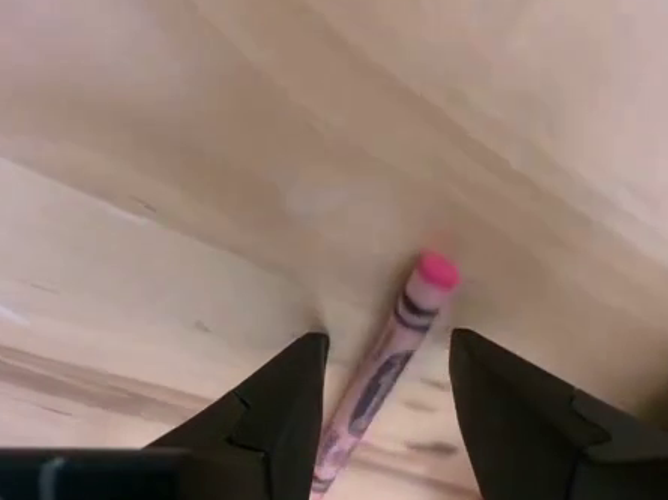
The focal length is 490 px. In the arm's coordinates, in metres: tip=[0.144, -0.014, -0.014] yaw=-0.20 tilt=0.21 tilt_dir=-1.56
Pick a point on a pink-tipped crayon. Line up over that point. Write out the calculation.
Pink-tipped crayon: pixel (433, 280)
Going straight down, the gripper lands at: (392, 346)
Gap right in the picture ~ 0.006 m
Gap up in the picture ~ 0.020 m
Picture right, in the arm's axes = (cos(yaw), sin(yaw)) = (cos(-0.20), sin(-0.20)) = (0.980, -0.199)
Picture up, in the arm's axes = (-sin(yaw), cos(yaw)) = (0.199, 0.980)
Move = gap right * picture right + gap up * picture up = 0.006 * (0.980, -0.199) + 0.020 * (0.199, 0.980) = (0.010, 0.018) m
New position = tip + move = (0.144, -0.014) + (0.010, 0.018) = (0.154, 0.004) m
Distance to move = sqrt(0.010**2 + 0.018**2) = 0.021 m
Already lined up (within 0.02 m)? 0.021 >= 0.02, so no
